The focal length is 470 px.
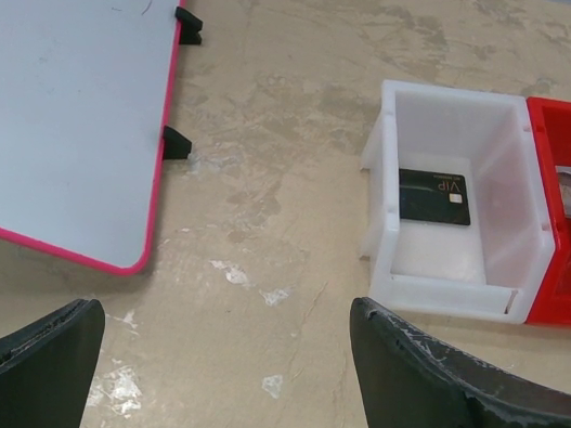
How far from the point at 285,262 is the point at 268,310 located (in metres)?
0.044

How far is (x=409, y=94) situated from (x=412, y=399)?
1.104 ft

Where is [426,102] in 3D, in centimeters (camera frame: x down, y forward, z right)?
(-9.3, 40.4, 11.7)

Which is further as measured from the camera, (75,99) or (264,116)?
(264,116)

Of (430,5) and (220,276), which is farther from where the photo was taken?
(430,5)

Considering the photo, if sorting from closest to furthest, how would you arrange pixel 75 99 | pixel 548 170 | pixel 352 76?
pixel 75 99 → pixel 548 170 → pixel 352 76

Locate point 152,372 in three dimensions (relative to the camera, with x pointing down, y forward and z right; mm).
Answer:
(119, 338, -100)

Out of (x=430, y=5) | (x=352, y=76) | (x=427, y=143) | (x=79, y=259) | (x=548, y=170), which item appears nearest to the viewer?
(x=79, y=259)

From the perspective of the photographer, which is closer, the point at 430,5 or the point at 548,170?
the point at 548,170

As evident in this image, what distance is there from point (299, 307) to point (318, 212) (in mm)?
89

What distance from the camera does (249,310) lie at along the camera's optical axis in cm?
37.0

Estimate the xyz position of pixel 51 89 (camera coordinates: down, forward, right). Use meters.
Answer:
(-0.091, 0.330, -0.172)

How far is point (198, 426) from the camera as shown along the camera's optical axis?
325mm

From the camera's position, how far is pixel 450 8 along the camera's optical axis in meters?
0.573

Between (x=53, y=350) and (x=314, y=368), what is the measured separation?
0.275 m

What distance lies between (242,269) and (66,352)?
274 mm

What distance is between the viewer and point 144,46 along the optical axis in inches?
16.62

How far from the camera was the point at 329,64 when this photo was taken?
1.670 ft

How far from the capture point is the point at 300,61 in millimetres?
506

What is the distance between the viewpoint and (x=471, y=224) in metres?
0.429

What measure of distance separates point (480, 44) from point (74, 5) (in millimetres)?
429

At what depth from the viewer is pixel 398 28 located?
0.546 m

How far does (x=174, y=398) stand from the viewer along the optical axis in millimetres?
332
